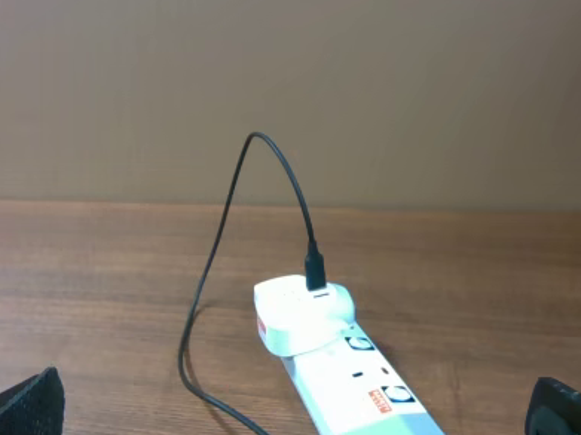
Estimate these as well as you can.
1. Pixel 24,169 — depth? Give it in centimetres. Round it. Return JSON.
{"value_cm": 68}
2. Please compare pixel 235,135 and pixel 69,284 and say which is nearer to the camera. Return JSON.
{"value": "pixel 69,284"}
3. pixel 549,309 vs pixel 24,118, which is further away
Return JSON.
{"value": "pixel 24,118"}
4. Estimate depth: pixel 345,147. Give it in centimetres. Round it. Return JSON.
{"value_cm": 61}
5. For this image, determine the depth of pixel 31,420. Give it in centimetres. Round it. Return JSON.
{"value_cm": 8}
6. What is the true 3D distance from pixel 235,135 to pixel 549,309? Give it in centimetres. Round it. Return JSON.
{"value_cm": 41}
